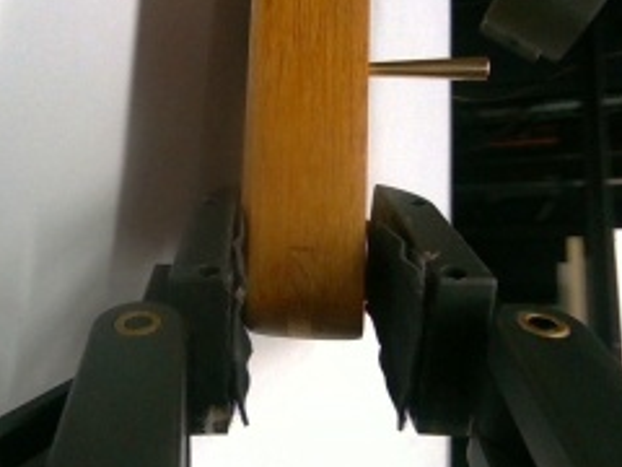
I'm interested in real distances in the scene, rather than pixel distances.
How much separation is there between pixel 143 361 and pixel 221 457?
105mm

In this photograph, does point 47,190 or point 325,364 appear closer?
point 47,190

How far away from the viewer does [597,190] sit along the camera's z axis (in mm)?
1235

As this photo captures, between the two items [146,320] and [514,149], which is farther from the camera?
[514,149]

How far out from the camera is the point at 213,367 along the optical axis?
0.076 meters

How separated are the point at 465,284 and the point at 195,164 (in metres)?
0.090

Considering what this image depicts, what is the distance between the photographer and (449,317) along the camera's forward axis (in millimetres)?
76

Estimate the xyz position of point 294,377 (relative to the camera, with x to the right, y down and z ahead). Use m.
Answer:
(-0.006, 0.051, 0.202)

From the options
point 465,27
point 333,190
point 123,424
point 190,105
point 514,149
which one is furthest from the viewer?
point 514,149

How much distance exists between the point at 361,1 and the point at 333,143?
2.5cm

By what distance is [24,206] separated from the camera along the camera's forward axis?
97 millimetres

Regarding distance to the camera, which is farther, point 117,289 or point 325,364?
point 325,364

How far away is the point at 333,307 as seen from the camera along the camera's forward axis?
0.095 metres

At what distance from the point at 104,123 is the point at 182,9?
0.044 metres

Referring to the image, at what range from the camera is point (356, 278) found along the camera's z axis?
9.6 centimetres

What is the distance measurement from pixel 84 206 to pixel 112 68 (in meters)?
0.031

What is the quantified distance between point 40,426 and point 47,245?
47 millimetres

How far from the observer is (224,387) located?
0.077 metres

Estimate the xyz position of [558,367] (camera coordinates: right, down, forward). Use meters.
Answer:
(0.027, 0.015, 0.066)

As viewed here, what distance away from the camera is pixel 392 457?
0.322m

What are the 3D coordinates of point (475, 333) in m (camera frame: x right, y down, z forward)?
(0.021, 0.013, 0.077)

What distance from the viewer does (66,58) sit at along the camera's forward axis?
0.105m

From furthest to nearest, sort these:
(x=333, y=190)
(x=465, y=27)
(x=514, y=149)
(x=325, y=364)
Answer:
(x=514, y=149) → (x=465, y=27) → (x=325, y=364) → (x=333, y=190)
